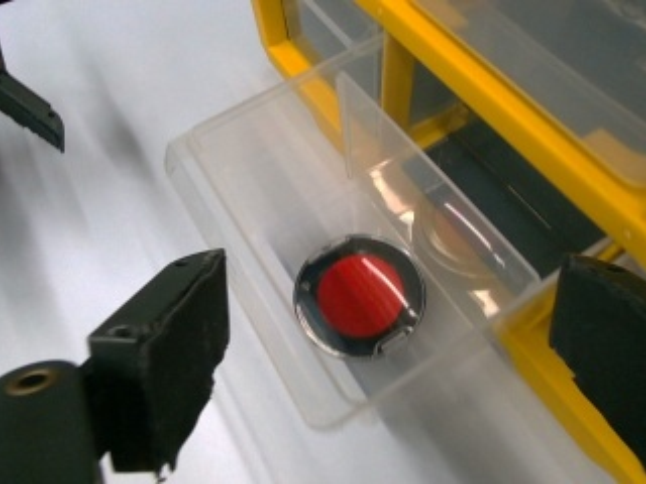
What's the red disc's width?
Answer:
3.9cm
